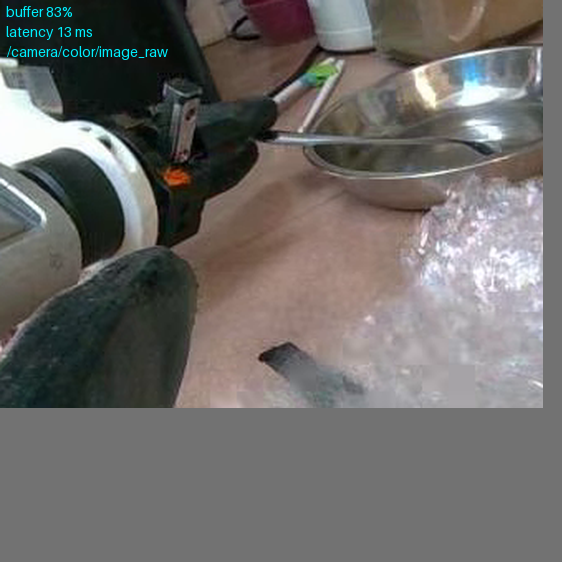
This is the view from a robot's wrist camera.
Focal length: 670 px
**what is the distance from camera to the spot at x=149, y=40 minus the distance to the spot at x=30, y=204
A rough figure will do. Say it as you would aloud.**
eighteen centimetres

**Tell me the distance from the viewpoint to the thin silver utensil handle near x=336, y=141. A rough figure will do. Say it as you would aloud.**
thirty-five centimetres

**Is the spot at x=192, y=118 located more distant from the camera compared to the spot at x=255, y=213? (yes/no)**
no

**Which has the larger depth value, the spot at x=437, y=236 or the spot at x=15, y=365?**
the spot at x=437, y=236

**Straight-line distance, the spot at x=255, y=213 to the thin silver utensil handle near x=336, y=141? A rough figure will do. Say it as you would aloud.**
six centimetres

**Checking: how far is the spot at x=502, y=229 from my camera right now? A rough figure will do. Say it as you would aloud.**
sixteen centimetres

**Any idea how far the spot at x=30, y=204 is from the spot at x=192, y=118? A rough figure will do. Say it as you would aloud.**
eight centimetres

